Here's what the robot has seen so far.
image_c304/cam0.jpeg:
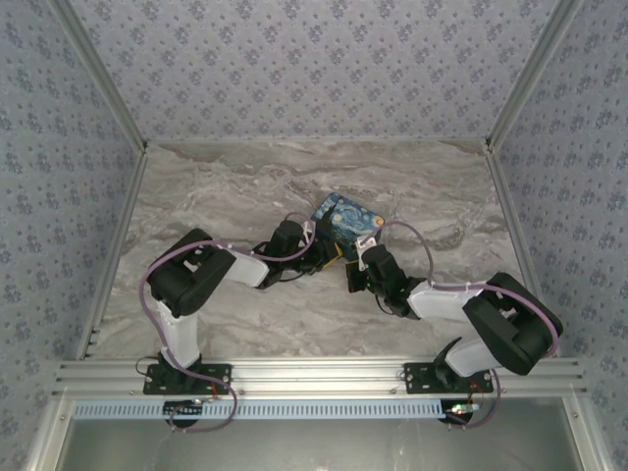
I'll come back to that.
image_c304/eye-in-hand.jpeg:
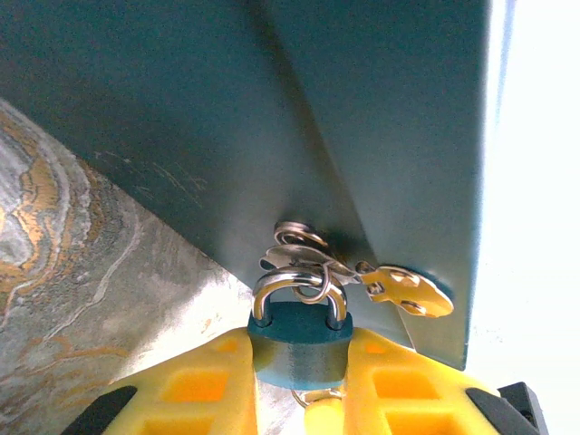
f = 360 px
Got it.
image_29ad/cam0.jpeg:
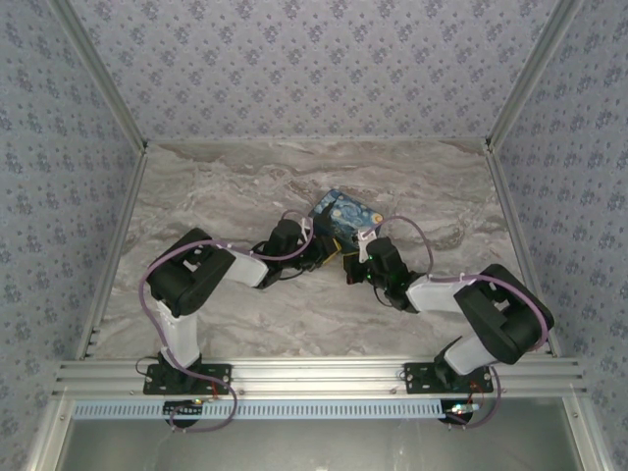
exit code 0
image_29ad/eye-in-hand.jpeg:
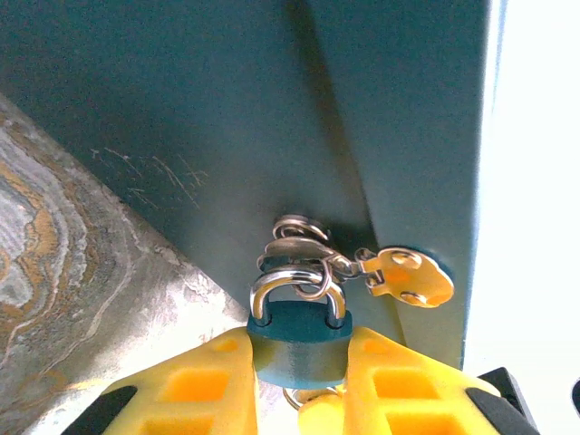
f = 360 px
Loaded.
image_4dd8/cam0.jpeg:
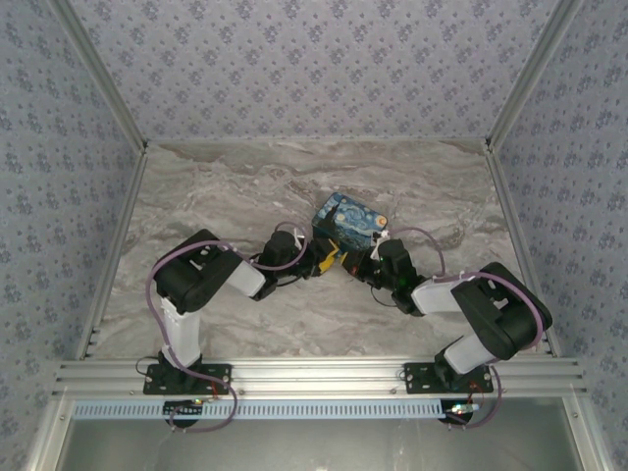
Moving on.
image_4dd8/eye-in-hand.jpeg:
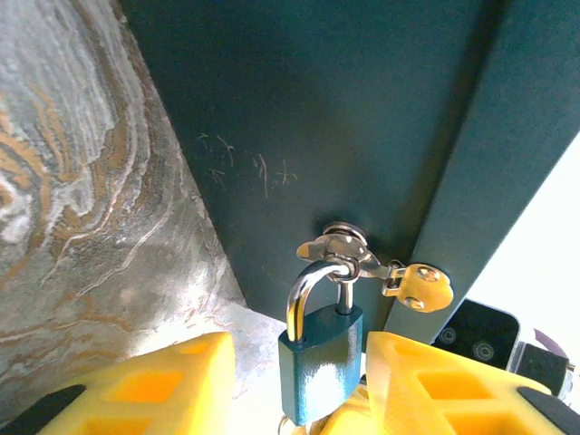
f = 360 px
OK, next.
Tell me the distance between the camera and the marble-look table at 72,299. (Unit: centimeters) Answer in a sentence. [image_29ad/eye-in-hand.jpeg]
From where the picture was taken, the marble-look table at 72,299 is about 8.1 centimetres away.
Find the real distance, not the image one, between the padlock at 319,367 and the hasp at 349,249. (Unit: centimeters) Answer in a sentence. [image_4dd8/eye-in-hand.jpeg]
The direct distance between the padlock at 319,367 and the hasp at 349,249 works out to 2.9 centimetres.
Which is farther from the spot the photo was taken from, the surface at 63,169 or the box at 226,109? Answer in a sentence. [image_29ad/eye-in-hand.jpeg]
When the surface at 63,169 and the box at 226,109 are compared by camera distance, the farther is the surface at 63,169.
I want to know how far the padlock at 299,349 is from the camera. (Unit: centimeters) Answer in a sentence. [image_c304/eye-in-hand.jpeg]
The padlock at 299,349 is at a depth of 8.1 centimetres.
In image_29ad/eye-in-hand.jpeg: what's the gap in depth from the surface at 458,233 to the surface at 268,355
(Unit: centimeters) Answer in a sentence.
Relative to the camera, the surface at 268,355 is deeper than the surface at 458,233 by 2.5 centimetres.
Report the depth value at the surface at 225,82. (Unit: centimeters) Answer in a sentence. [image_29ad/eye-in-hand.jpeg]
The image puts the surface at 225,82 at a depth of 5.0 centimetres.
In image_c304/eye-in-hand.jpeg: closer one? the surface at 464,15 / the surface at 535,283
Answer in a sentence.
Out of the surface at 464,15 and the surface at 535,283, closest to the camera is the surface at 464,15.
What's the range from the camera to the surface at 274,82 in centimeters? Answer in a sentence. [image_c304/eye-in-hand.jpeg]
The surface at 274,82 has a depth from the camera of 4.3 centimetres.
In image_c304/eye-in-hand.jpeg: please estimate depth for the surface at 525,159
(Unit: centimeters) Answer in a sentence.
From the lens, the surface at 525,159 is about 50.0 centimetres away.
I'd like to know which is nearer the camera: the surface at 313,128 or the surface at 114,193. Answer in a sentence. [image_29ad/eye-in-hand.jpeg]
Of the surface at 313,128 and the surface at 114,193, the lower depth value goes to the surface at 313,128.
